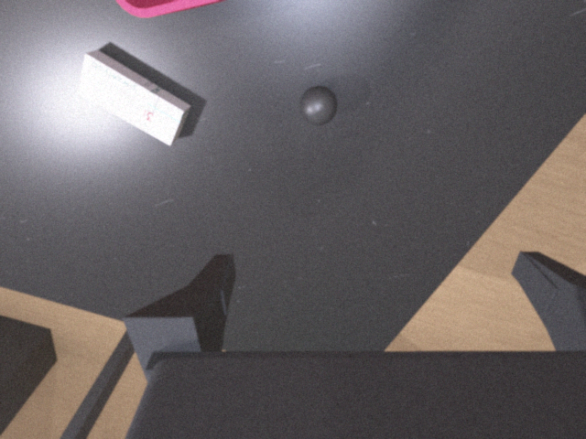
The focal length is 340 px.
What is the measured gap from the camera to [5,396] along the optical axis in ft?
5.963

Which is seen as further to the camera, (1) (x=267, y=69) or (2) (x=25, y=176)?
(2) (x=25, y=176)

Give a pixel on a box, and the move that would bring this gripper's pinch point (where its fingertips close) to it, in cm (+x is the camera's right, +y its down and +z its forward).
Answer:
(132, 97), offset (-22.1, -16.1, 27.8)

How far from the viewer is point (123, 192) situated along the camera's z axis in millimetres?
515

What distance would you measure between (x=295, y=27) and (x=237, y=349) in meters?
0.618

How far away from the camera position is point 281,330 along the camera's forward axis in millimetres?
666

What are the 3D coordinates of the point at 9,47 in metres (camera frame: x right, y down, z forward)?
(-0.343, -0.209, 0.408)

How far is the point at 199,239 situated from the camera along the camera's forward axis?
552 millimetres

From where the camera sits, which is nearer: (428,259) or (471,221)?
(471,221)

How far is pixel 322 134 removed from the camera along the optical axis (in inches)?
16.73

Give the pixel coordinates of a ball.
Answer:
[318,105]

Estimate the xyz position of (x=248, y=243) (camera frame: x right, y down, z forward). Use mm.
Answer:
(-72, 39, 545)

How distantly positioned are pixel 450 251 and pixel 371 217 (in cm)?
13.6

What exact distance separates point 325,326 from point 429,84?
0.452m

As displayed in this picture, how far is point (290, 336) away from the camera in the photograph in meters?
0.673

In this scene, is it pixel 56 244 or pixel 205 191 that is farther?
pixel 56 244

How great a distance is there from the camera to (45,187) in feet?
1.727

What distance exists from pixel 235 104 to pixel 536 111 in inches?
13.67

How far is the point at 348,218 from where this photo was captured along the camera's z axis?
0.493 m
